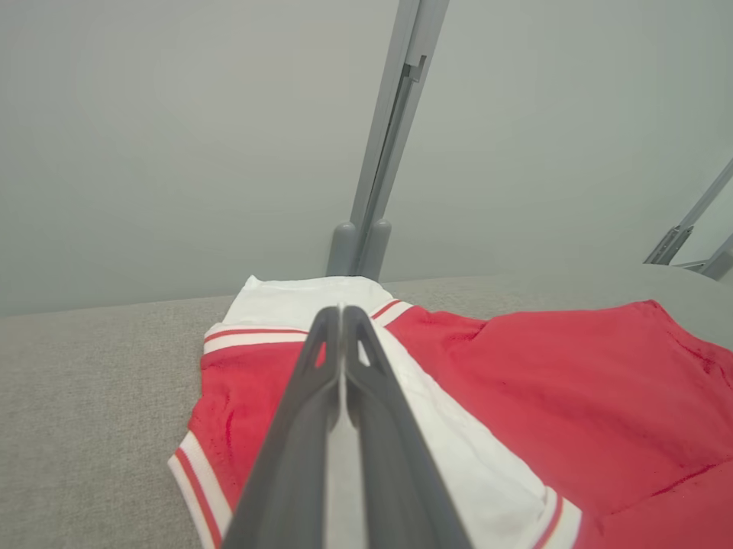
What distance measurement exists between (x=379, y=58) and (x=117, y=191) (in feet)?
1.281

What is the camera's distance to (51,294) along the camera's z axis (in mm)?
521

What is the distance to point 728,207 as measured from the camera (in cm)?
108.5

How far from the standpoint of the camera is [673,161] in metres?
0.929

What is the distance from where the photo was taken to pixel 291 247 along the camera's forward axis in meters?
0.643

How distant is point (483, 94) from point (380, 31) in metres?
0.212

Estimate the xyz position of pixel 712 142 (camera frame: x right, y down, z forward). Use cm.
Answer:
(86.6, -33.2, 94.1)

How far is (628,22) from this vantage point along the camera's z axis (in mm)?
614

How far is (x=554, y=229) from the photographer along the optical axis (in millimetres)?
924

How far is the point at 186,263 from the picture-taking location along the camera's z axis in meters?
0.579

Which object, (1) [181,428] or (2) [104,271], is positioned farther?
(2) [104,271]

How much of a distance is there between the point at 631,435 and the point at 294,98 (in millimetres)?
490

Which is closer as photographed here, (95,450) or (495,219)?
(95,450)

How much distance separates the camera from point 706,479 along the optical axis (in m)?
0.206

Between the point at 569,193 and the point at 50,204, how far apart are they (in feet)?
3.114

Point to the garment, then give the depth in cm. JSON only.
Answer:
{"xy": [585, 397], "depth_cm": 23.9}

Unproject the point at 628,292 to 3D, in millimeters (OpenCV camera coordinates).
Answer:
(291, 20, 429)

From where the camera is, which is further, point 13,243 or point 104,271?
point 104,271
